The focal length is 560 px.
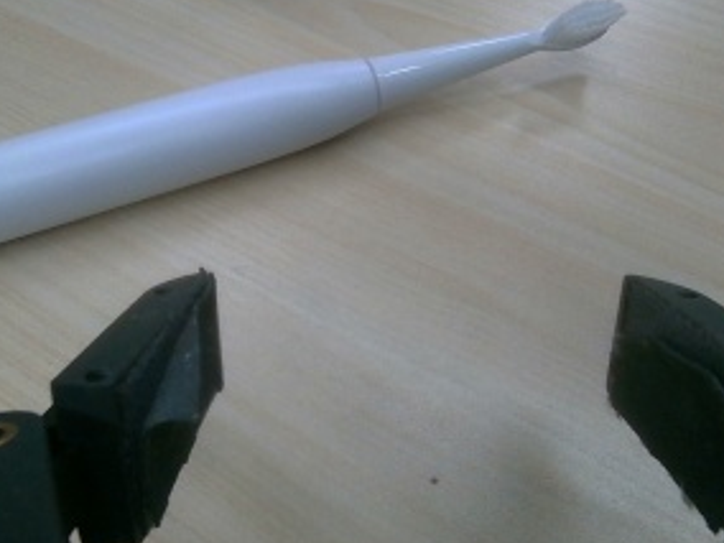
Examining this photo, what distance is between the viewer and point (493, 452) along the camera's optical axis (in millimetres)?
129

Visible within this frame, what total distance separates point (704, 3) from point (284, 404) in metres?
0.209

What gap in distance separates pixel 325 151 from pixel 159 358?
11.3cm

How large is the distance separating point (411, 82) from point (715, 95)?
0.103m

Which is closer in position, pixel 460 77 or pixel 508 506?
pixel 508 506

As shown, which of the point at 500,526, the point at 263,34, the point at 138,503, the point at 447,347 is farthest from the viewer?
the point at 263,34

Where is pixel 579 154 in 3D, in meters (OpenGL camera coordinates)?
(0.067, 0.036, -0.171)

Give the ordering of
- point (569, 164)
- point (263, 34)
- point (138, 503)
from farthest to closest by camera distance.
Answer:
1. point (263, 34)
2. point (569, 164)
3. point (138, 503)

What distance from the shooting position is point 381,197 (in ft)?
0.540

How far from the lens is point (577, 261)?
0.501 ft

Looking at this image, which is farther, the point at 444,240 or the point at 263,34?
the point at 263,34

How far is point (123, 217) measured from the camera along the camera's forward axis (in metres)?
0.164

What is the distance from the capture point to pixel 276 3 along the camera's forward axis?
0.209 meters

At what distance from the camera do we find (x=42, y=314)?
14.9 cm

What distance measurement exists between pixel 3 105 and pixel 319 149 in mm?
111

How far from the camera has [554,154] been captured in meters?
0.171

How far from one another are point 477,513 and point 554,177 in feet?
0.323

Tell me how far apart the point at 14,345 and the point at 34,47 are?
0.390 ft

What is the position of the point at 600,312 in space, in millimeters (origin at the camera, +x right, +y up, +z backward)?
(62, -11, -145)

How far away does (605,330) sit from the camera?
0.467 feet

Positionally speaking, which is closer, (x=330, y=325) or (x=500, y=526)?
(x=500, y=526)

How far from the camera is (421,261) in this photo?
0.154 m

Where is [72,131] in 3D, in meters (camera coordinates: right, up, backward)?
(-0.079, 0.038, -0.150)
